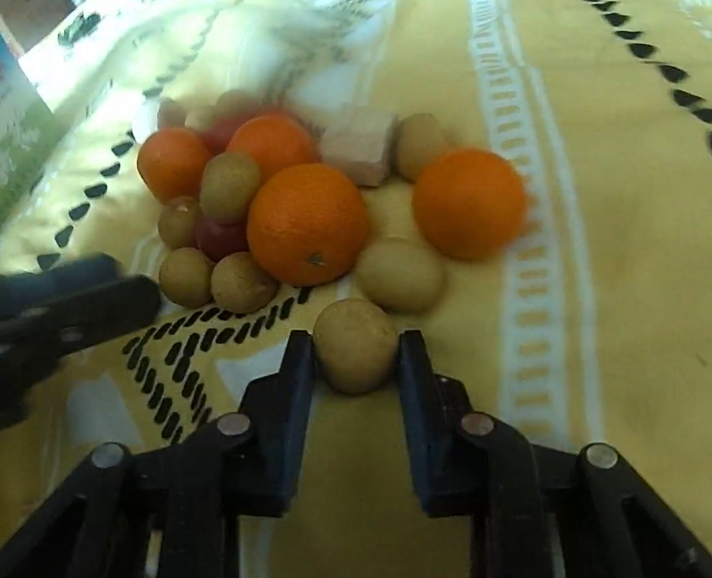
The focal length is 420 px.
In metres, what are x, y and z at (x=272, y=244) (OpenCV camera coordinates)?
(-0.027, -0.014, 0.132)

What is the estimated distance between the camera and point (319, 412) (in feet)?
0.37

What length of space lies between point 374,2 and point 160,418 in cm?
30.3

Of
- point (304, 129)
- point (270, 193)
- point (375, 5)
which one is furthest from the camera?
point (375, 5)

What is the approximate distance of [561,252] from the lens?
11.4 centimetres

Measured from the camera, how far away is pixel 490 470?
0.219 ft

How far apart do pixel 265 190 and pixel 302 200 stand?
16 millimetres

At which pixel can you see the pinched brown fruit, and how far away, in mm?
(356, 345), 107 mm

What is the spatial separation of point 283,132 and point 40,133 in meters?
0.28

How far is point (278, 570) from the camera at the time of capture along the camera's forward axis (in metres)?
0.09

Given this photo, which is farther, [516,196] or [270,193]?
[270,193]

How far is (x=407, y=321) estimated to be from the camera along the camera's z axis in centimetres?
12.5

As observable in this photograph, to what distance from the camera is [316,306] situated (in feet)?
0.46

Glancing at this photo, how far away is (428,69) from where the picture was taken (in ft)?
0.61

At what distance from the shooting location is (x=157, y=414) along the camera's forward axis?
0.407ft

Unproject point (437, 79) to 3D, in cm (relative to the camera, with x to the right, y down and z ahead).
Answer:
(3.9, -9.7, 17.4)

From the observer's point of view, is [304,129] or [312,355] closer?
[312,355]

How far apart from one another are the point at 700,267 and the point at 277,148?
15.3cm
